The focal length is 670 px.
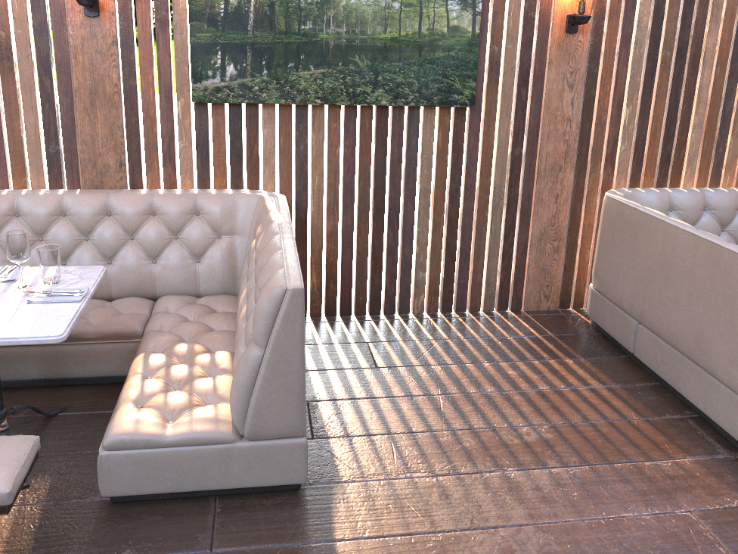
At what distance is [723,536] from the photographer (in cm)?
252

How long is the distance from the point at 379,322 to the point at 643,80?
88.5 inches

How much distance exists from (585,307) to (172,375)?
115 inches

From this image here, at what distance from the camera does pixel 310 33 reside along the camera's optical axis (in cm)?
366

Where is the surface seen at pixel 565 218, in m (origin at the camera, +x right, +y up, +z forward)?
(1.28, 0.38, 4.35)

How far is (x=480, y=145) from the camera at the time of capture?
4140 mm

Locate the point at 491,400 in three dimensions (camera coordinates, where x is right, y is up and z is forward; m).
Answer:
(0.61, -0.61, 3.39)

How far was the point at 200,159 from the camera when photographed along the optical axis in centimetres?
386

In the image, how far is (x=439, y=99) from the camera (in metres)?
3.90

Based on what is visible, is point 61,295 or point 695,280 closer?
point 61,295

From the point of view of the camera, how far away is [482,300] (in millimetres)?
4508

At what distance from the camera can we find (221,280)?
3770 millimetres

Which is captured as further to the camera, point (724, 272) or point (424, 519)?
point (724, 272)

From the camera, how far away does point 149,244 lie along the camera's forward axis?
146 inches

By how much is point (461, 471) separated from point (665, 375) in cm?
138

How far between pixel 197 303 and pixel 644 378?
8.03 feet

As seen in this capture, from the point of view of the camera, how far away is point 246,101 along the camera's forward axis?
3.73m

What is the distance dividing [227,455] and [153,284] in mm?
1517

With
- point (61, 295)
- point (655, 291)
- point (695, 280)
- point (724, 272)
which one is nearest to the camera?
point (61, 295)

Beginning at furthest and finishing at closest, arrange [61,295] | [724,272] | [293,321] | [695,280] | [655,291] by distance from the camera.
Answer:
[655,291]
[695,280]
[724,272]
[61,295]
[293,321]

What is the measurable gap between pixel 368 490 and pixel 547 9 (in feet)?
9.53

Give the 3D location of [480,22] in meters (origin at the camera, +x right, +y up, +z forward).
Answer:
(0.65, 1.47, 3.79)

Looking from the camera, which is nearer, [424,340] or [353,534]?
[353,534]
